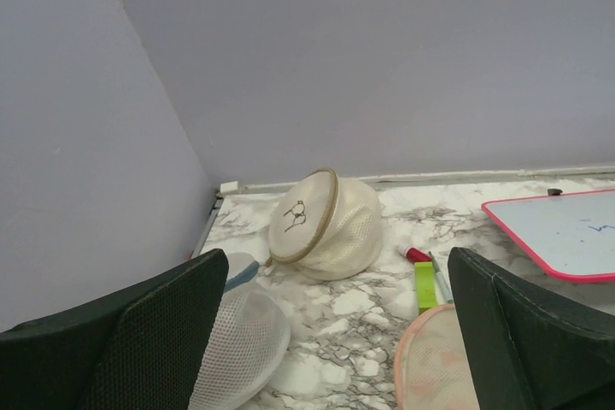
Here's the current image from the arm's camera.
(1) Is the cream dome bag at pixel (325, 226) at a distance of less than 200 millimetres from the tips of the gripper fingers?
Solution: no
